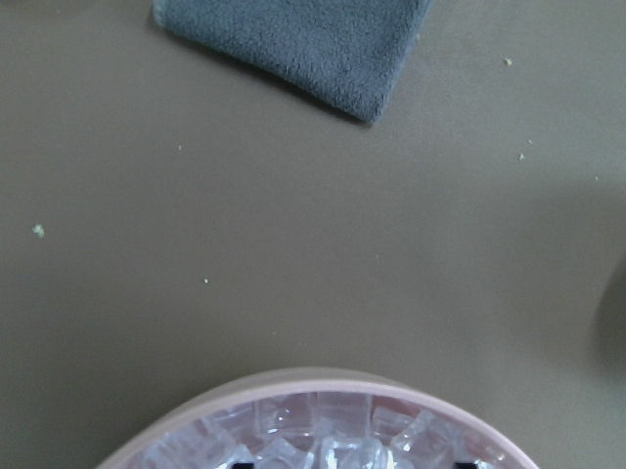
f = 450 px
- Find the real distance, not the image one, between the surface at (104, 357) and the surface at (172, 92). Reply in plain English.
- 138mm or so.
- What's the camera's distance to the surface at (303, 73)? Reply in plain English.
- It's roughly 223mm from the lens.
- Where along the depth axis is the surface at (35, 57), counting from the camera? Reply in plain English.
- 220mm, roughly.
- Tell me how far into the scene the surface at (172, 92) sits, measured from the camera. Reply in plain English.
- It's roughly 228mm from the lens.
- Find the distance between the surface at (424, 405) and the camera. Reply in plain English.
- 151mm or so.
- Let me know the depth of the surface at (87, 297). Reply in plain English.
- Depth: 227mm.
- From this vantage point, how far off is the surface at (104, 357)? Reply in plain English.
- 228mm.
